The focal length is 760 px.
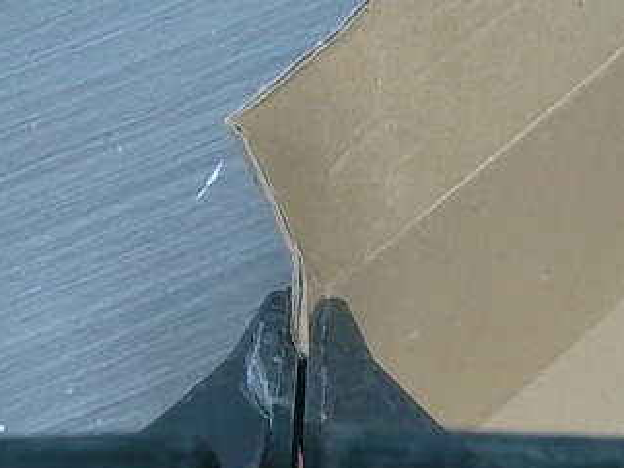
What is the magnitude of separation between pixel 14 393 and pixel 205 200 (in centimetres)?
13.4

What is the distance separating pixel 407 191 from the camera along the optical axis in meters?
0.176

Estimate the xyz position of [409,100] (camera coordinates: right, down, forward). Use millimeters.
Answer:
(21, -29, 166)

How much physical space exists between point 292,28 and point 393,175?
28.3 centimetres

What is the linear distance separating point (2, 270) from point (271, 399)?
0.341 m

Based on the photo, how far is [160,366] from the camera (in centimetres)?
36.9

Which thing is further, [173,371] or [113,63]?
[113,63]

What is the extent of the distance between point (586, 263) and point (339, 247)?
146 millimetres

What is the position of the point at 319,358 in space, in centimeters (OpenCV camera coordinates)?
(0.1, 1.8, 11.0)

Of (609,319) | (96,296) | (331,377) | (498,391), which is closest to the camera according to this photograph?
(331,377)

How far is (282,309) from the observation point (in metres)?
0.136

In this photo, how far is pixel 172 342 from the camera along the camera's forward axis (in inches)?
14.66

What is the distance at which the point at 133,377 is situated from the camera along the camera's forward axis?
1.209 ft

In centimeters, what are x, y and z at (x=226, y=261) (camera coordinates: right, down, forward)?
(-4.3, 1.4, 38.5)

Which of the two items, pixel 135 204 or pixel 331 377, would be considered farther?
pixel 135 204

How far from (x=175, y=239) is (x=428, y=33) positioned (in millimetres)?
254

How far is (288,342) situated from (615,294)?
256mm

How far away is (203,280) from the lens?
1.256 ft

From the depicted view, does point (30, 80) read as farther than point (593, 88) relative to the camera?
Yes

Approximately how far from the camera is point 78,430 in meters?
0.362

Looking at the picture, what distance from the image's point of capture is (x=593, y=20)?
0.180 meters

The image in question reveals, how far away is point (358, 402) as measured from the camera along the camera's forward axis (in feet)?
0.304

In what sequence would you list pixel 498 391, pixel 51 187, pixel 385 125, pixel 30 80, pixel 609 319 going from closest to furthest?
1. pixel 385 125
2. pixel 498 391
3. pixel 609 319
4. pixel 51 187
5. pixel 30 80
